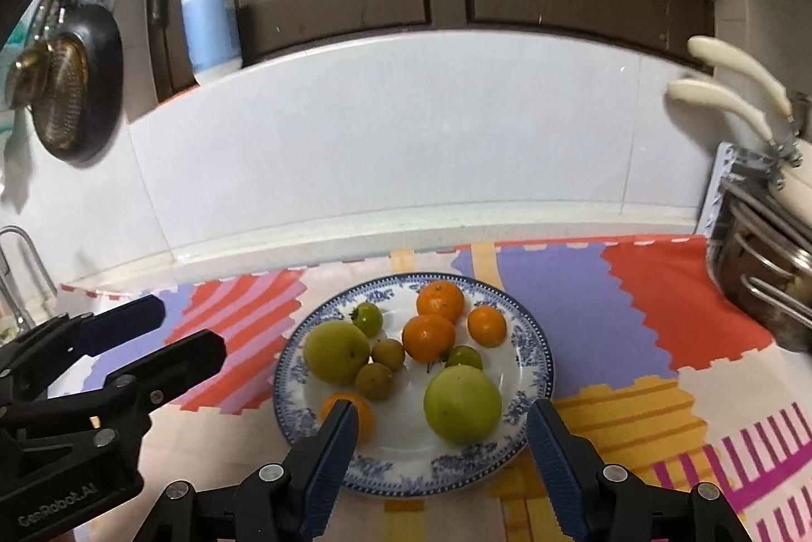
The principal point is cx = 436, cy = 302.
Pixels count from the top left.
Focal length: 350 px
Please state where the green apple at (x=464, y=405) is relative to the camera as three numbers (x, y, z) in m, using axes x right, y down, z forward.

0.012, 0.055, 0.196

